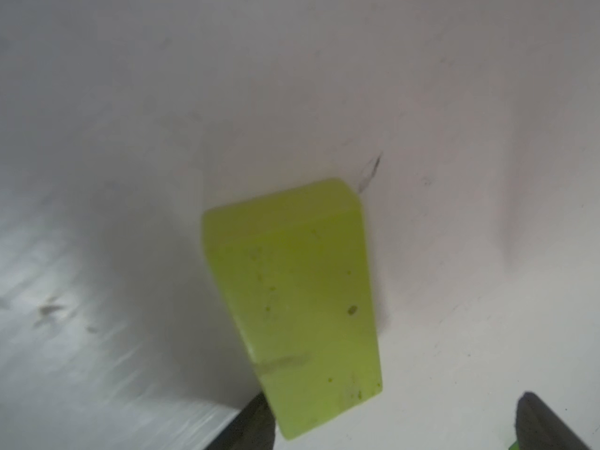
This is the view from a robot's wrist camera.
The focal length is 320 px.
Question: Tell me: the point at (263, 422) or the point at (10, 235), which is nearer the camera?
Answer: The point at (10, 235)

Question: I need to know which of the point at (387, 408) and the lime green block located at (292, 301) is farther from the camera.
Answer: The point at (387, 408)

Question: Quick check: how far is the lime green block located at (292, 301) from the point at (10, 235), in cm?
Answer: Roughly 4.6 centimetres

